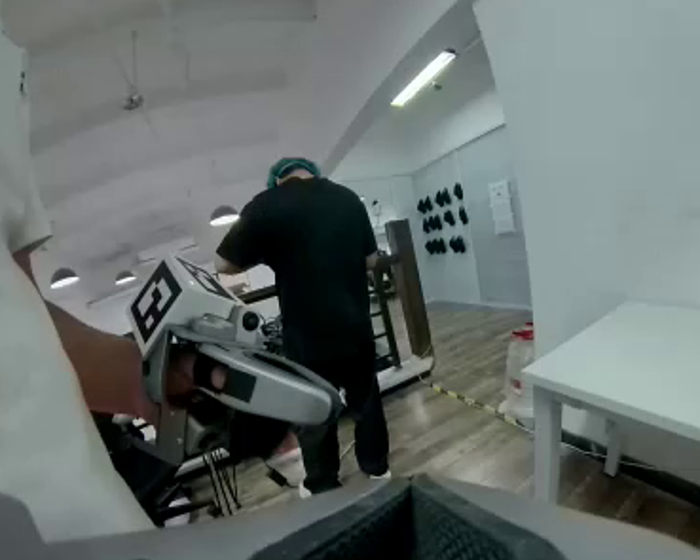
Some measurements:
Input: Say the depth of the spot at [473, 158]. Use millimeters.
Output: 3412 mm
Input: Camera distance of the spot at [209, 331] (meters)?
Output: 0.206 m
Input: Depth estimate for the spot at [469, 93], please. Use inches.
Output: 123.6 in
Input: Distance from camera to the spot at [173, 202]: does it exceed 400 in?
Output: no
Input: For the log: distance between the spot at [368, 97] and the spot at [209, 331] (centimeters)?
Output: 216.2 cm
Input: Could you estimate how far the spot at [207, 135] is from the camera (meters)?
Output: 3.958 m
